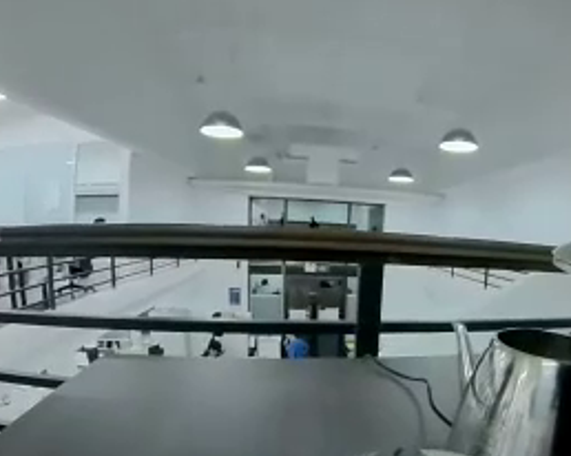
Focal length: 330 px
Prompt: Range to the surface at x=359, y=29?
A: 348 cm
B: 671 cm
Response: A

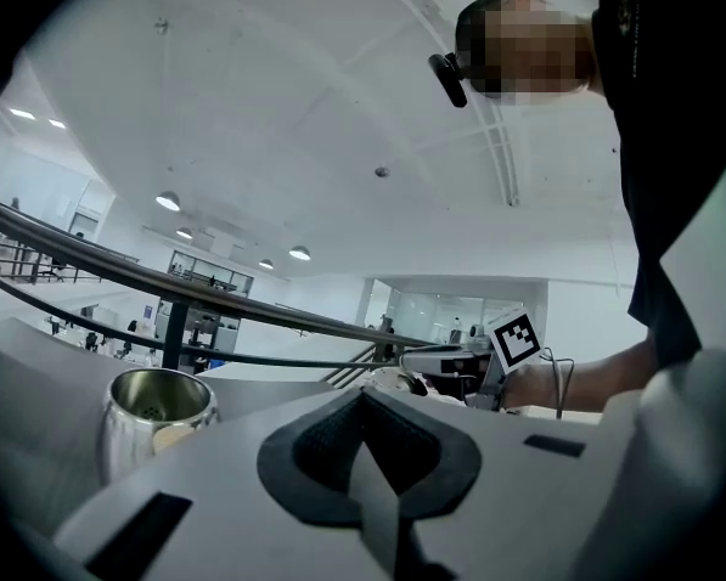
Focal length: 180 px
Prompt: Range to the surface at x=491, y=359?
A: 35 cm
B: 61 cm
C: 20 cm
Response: C

